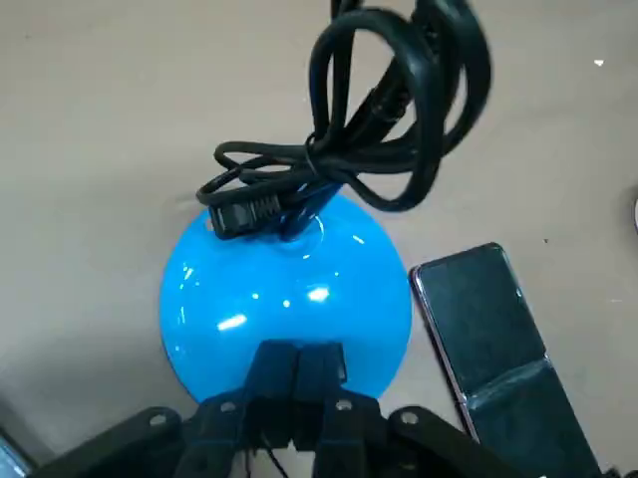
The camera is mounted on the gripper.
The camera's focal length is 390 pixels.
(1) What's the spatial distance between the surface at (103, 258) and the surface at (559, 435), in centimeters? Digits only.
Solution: 28.3
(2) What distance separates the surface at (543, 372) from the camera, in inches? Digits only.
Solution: 9.6
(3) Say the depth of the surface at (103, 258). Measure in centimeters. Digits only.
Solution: 19.5
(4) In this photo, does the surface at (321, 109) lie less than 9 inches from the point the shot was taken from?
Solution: yes
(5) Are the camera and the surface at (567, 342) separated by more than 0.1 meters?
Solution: yes
